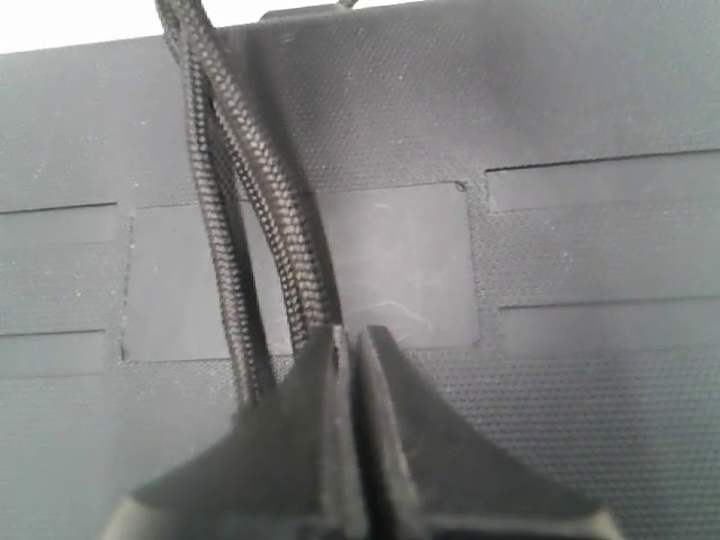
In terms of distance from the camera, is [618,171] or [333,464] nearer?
[333,464]

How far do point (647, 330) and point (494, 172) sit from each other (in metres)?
0.053

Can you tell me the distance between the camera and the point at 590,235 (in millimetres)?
137

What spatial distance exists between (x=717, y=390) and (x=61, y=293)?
16.8 centimetres

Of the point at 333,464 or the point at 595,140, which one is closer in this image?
the point at 333,464

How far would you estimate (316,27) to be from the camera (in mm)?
166

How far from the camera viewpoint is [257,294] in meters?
0.150

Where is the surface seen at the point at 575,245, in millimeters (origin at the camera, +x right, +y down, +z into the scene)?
(54, 0, 137)

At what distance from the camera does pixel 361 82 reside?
0.159 metres

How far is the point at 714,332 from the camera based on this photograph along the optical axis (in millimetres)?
128

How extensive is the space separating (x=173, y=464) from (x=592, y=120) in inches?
5.47

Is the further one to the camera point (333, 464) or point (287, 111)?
point (287, 111)

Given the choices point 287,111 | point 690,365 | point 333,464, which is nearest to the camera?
point 333,464

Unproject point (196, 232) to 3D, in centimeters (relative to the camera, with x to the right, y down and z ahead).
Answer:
(-4.5, -0.3, 15.6)

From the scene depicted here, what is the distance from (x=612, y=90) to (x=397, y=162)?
0.059m

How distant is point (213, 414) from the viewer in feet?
0.469

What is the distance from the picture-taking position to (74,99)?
17.2cm

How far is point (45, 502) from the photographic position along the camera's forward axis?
0.468ft

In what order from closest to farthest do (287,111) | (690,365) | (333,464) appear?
1. (333,464)
2. (690,365)
3. (287,111)

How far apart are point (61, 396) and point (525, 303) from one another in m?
0.124

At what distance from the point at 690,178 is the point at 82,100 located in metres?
0.172

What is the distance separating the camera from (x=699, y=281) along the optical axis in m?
0.131

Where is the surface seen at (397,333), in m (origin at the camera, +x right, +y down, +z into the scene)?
(0.010, 0.023, 0.141)
